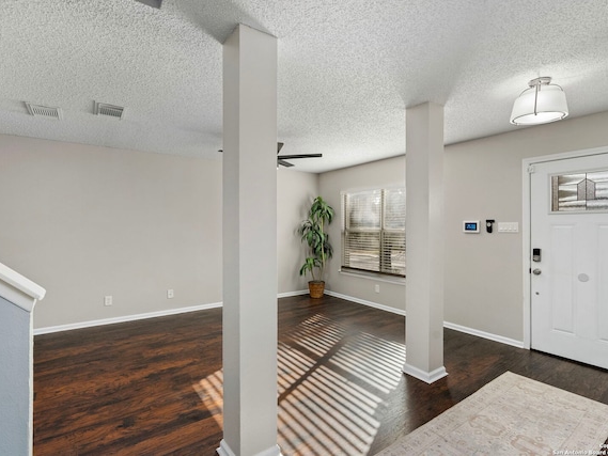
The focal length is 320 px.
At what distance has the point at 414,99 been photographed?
2806mm

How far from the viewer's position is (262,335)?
183 centimetres

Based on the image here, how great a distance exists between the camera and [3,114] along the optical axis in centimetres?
316

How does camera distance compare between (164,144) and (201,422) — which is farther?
(164,144)

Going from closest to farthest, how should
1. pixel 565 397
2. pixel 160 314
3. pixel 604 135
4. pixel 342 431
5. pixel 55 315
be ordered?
pixel 342 431
pixel 565 397
pixel 604 135
pixel 55 315
pixel 160 314

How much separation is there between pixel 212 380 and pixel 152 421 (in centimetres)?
64

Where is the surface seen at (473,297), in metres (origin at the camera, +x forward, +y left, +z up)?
(4.04, -2.14, -0.87)

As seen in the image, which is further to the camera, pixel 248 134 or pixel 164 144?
pixel 164 144

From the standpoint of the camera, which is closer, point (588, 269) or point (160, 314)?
point (588, 269)

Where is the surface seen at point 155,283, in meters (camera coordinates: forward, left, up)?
(4.81, 2.24, -0.84)

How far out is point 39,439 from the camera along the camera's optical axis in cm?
205

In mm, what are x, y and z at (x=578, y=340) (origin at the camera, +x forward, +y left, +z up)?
(3221, -2753, -1124)

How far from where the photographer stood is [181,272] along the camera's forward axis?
5.03 m

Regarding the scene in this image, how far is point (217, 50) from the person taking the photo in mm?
2057

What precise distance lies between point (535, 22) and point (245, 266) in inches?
82.4

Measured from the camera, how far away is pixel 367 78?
7.95 feet

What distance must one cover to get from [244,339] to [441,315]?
1.98 metres

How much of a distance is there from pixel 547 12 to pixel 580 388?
2.88 meters

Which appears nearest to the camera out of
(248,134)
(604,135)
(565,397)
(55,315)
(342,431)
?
(248,134)

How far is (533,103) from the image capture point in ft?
7.62

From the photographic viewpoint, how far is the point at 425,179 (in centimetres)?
283

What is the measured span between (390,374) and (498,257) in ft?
6.60

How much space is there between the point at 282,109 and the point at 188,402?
8.77 feet
